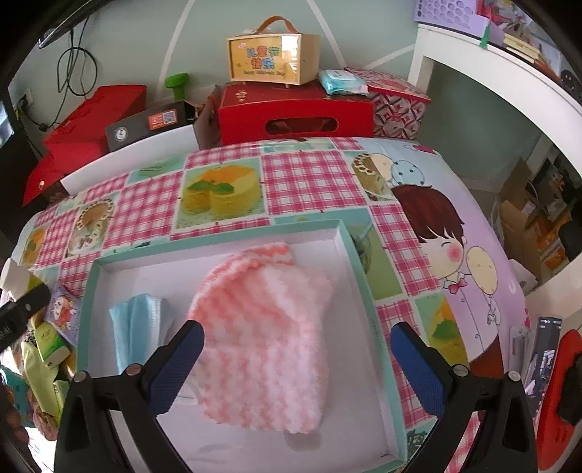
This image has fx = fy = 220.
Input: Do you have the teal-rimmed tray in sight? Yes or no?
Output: Yes.
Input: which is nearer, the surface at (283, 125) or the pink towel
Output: The pink towel.
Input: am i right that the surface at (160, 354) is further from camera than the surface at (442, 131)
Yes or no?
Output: No.
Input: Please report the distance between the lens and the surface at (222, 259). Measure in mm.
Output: 223 millimeters.
